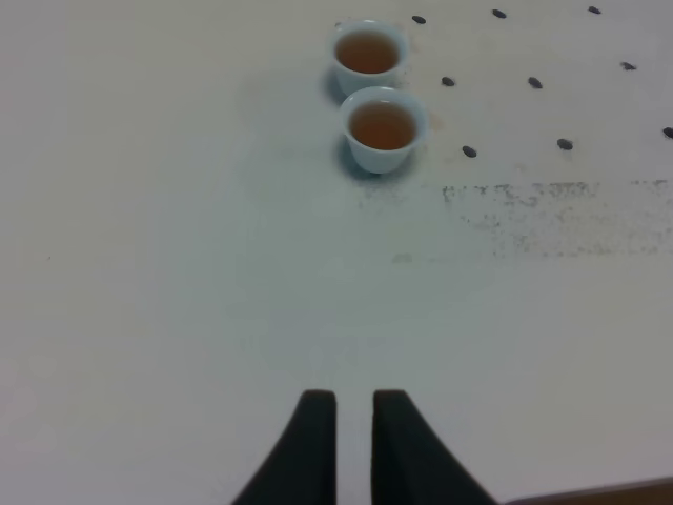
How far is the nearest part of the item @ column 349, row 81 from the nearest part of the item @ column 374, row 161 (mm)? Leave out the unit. 16
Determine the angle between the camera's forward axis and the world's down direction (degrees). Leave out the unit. 34
